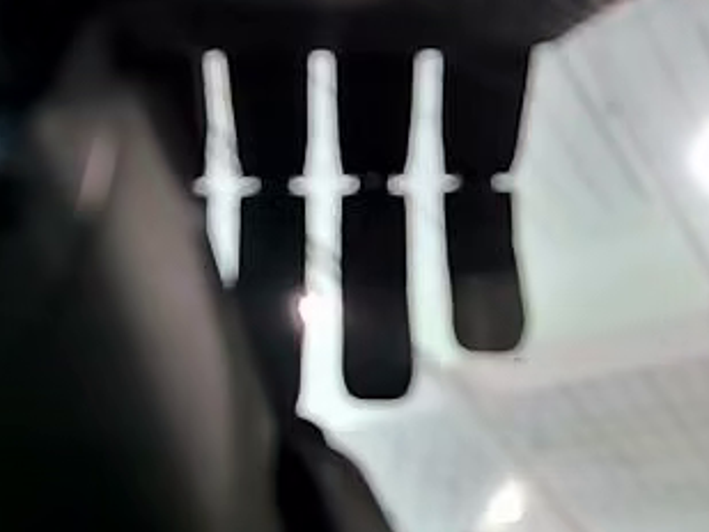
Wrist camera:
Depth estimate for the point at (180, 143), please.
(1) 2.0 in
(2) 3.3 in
(2) 3.3 in

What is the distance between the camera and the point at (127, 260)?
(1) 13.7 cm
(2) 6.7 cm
(2) 6.7 cm

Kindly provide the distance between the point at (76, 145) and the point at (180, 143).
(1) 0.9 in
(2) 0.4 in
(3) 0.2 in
(1) 0.9 in

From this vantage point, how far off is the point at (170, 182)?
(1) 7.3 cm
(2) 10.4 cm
(1) 7.3 cm

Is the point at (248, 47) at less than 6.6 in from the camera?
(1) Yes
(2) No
(1) Yes

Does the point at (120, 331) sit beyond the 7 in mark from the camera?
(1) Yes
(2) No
(2) No

